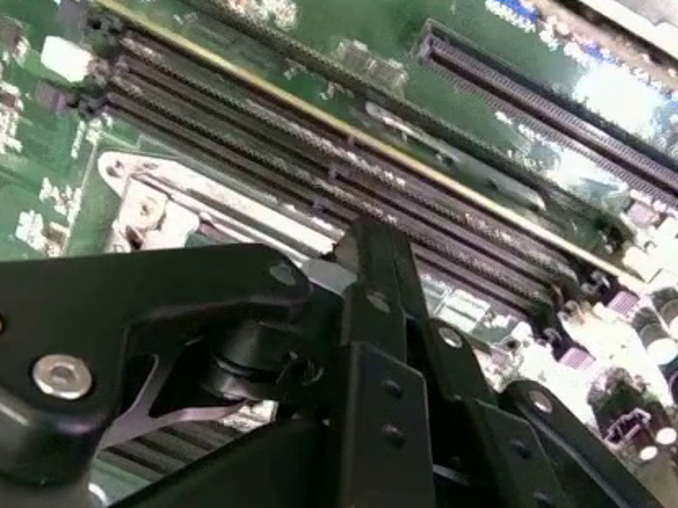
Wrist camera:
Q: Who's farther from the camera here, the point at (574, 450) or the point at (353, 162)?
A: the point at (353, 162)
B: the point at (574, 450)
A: A
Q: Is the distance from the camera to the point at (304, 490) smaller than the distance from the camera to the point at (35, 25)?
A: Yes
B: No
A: A
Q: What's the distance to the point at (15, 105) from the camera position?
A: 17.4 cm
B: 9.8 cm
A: A
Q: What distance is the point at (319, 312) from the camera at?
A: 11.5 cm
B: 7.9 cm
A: A
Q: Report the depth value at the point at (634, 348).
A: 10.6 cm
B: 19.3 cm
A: B
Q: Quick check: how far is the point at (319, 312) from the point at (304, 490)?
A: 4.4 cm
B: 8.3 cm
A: A
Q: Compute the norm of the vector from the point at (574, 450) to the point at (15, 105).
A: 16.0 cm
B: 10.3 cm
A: A
